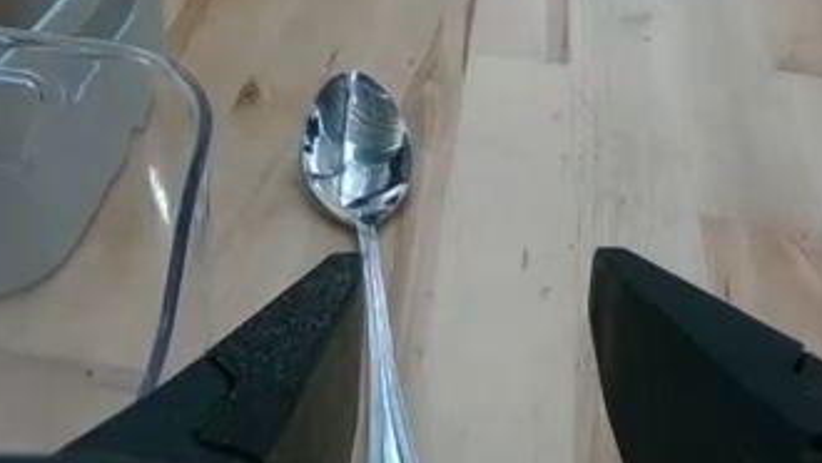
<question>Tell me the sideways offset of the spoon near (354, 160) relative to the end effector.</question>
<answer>About 2.8 centimeters left, I think.</answer>
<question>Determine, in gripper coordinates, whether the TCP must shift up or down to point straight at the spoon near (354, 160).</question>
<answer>You'd move down.</answer>
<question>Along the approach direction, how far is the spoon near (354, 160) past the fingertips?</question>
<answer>Estimated 15.7 centimeters.</answer>
